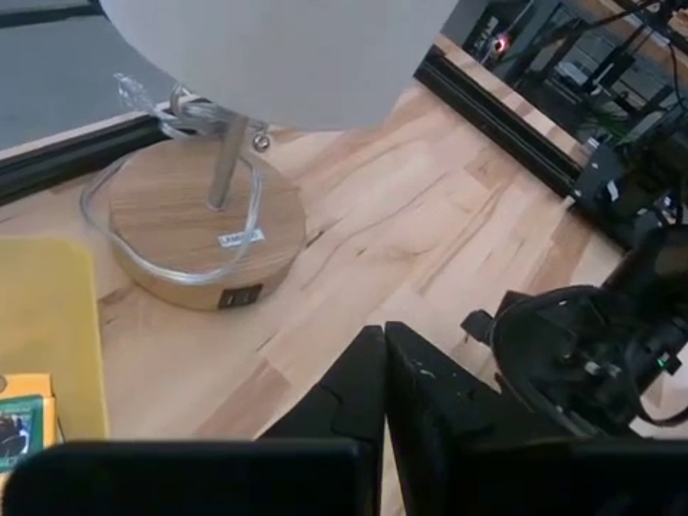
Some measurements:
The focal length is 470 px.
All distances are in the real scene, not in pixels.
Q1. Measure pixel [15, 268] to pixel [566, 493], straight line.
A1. About 28.1 cm

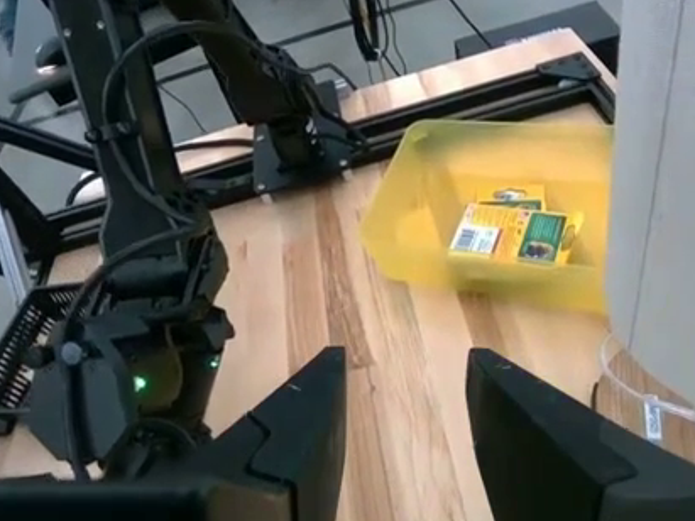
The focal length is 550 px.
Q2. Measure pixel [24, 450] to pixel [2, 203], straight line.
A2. About 30.8 cm

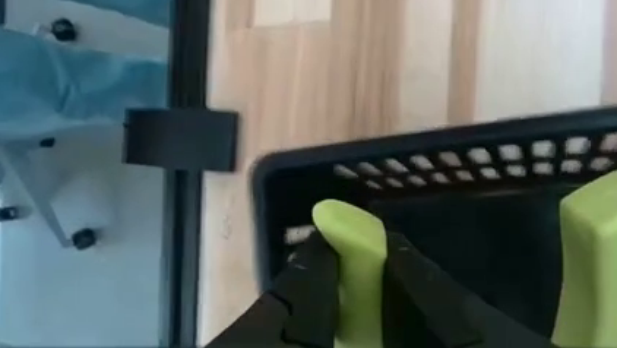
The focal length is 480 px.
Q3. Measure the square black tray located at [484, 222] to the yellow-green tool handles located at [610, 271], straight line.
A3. About 6.2 cm

